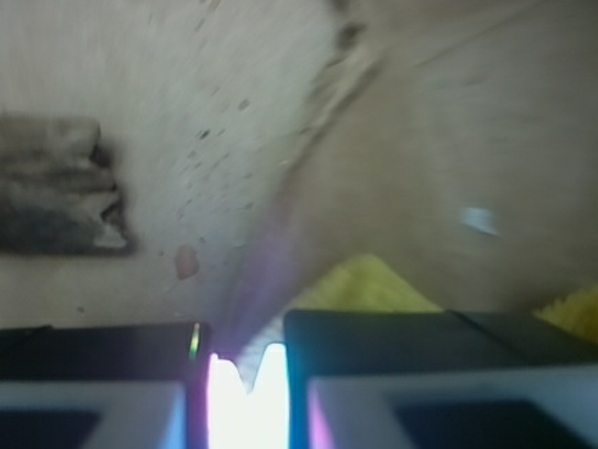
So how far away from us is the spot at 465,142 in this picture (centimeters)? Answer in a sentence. The range from the camera to the spot at 465,142 is 8.7 centimeters.
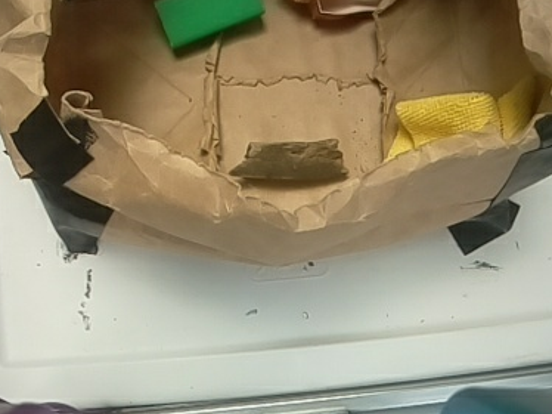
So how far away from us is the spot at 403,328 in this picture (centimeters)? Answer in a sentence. The range from the camera to the spot at 403,328 is 28.9 centimeters.
